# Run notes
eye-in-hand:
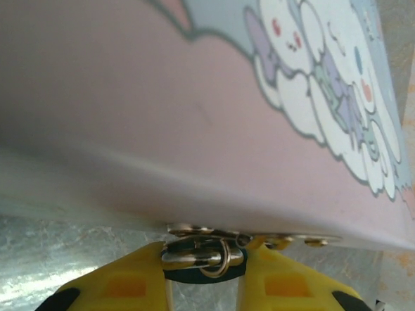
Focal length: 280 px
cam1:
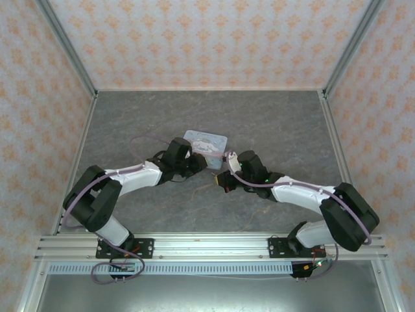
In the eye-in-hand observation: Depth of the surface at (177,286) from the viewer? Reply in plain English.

It's about 2.7 in away.

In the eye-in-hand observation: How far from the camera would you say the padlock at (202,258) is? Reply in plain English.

Estimated at 2.6 in.

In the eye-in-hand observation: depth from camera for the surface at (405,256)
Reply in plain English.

That's 22.7 in.

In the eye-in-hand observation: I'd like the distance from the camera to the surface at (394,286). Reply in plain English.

That's 23.0 in.

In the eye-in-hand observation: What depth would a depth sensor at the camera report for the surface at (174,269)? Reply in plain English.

About 2.6 in.

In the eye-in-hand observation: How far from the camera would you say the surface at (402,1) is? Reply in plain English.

Somewhere near 17.1 in.

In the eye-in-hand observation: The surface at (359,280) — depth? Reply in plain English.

About 17.4 in.

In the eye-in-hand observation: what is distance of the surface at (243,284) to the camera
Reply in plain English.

Roughly 2.6 in from the viewpoint.

